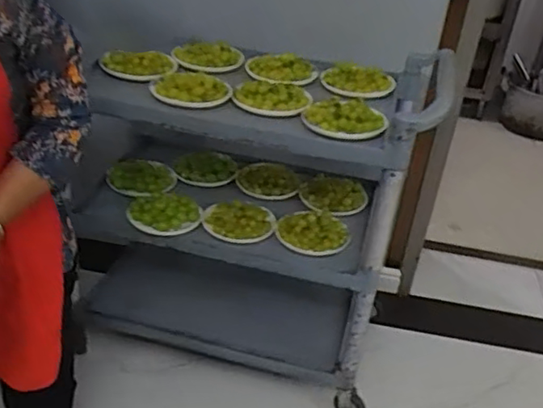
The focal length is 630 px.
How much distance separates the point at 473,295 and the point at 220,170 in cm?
114.1

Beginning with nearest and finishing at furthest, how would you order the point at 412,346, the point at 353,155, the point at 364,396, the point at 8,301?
the point at 8,301
the point at 353,155
the point at 364,396
the point at 412,346

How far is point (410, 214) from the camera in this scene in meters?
2.175

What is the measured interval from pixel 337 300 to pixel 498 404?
0.599 metres

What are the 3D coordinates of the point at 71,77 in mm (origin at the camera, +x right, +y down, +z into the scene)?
(-336, -213, 1060)

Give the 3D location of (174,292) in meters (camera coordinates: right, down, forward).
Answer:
(-0.317, 0.289, 2.037)

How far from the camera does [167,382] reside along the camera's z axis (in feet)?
6.158

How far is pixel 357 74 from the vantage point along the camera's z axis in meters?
1.674

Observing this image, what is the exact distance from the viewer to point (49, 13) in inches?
40.06

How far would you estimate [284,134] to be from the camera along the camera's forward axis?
142.7 cm

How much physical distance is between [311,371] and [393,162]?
2.316 feet

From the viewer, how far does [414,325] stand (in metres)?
2.188

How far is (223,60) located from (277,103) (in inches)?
14.43

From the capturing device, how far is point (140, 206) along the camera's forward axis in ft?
5.486

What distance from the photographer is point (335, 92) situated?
5.283 feet

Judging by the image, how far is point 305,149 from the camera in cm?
142.5

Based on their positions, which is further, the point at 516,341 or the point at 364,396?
the point at 516,341

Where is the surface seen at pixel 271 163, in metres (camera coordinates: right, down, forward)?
(0.001, -0.125, 1.937)

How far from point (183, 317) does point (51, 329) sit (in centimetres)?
77.4

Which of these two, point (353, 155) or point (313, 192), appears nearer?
point (353, 155)

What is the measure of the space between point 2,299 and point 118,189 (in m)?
0.751

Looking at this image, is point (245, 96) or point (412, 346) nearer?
point (245, 96)

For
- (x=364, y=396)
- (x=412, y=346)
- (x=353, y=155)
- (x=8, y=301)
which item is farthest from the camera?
(x=412, y=346)
